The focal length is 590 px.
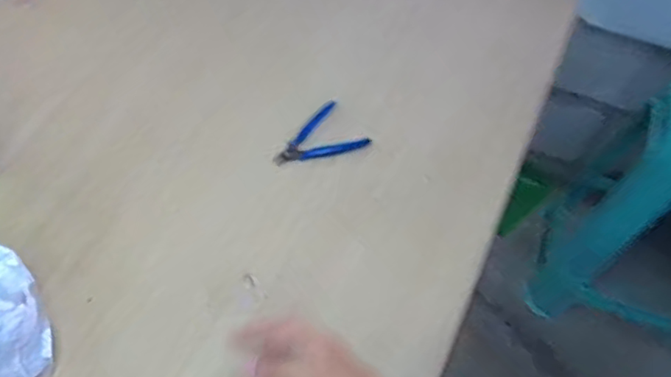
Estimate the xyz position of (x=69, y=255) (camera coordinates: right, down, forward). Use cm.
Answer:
(-31.2, 7.8, 64.9)

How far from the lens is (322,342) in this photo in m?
0.488

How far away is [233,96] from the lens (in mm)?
804

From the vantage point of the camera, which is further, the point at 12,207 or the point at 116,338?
the point at 12,207

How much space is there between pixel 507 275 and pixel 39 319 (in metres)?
1.476

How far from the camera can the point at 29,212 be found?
26.84 inches

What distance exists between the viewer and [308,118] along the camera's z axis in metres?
0.816

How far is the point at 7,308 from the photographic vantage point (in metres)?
0.538

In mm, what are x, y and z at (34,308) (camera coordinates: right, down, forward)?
(-308, 122, 559)

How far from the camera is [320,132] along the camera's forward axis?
0.813m

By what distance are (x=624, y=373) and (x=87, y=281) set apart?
1.663m

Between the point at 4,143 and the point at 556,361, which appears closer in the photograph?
the point at 4,143

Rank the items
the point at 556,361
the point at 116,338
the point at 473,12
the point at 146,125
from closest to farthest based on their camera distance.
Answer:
the point at 116,338 → the point at 146,125 → the point at 473,12 → the point at 556,361

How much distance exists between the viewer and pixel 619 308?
1.699 m

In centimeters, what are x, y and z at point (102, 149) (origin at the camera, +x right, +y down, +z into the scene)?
(-31.0, -5.2, 75.1)

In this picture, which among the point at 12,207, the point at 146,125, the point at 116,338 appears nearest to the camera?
the point at 116,338

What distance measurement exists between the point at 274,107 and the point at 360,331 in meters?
0.338

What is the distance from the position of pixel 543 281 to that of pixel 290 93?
1.208 meters

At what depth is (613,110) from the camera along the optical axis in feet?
6.124

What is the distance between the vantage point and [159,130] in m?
0.771

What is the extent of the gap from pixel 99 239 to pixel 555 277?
4.621ft

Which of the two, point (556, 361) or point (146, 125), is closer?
point (146, 125)

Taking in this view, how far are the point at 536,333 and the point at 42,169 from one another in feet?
5.150
